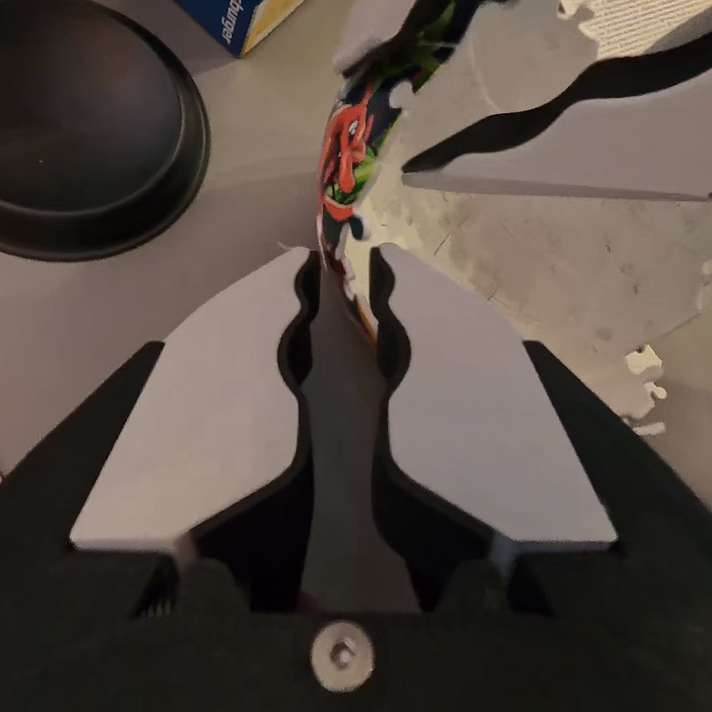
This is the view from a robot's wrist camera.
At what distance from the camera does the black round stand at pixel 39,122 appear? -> around 14.5 centimeters
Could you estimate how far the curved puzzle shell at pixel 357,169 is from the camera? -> around 10.9 centimeters
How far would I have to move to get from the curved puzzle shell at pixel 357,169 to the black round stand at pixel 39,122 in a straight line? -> around 10.4 centimeters
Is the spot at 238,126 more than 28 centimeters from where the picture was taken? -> no
